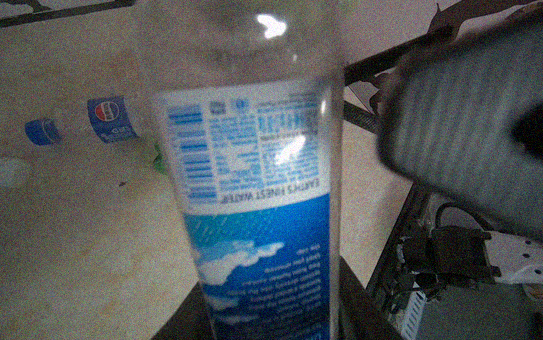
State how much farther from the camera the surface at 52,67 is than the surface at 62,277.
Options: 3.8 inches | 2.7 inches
2.7 inches

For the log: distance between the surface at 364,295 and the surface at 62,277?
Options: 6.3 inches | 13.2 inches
13.2 inches

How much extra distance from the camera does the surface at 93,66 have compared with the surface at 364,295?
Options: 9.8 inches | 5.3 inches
9.8 inches

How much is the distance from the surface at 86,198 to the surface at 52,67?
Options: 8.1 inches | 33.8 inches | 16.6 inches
8.1 inches

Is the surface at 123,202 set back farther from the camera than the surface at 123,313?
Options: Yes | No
Yes

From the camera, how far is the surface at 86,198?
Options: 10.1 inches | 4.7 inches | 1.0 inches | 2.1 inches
10.1 inches

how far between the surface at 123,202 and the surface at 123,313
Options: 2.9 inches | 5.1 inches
5.1 inches

